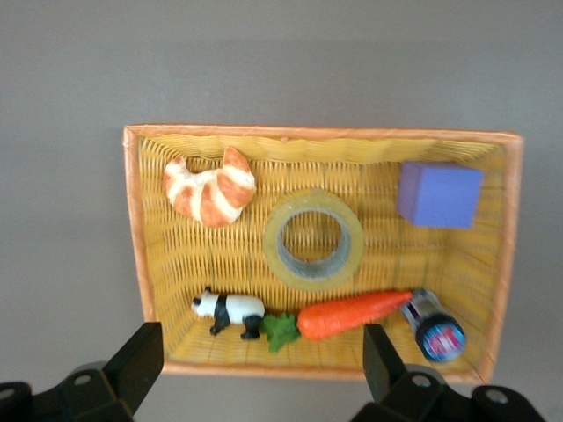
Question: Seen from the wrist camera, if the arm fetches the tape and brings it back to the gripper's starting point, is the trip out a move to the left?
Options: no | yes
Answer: no

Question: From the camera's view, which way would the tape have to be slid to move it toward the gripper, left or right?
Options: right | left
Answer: left

